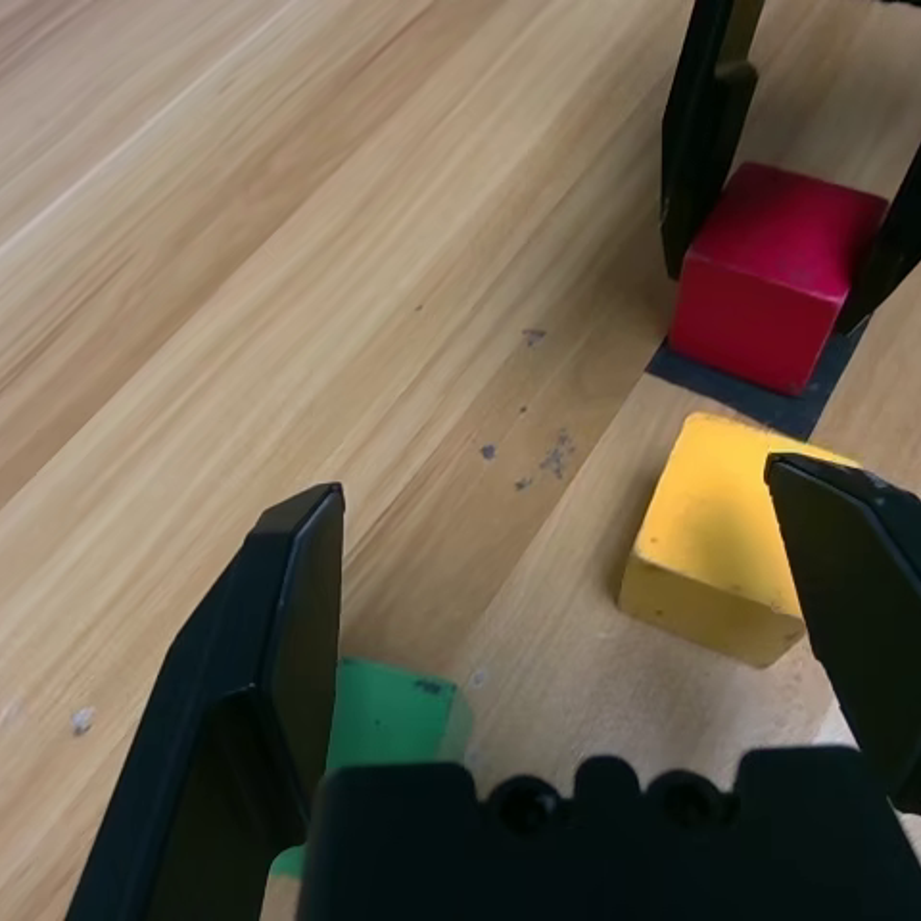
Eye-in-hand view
Operator: The red block at pixel (774, 259) less wide than 85 millimetres?
Robot: yes
Operator: please estimate depth for the red block at pixel (774, 259)
Robot: approximately 186 millimetres
Operator: Need the red block at pixel (774, 259)'s length.
Robot: approximately 54 millimetres
Operator: Quick one: depth of the yellow block at pixel (708, 576)?
Robot: approximately 151 millimetres
Operator: What's the 3D distance the yellow block at pixel (708, 576) to the green block at pixel (394, 714)?
Robot: approximately 68 millimetres
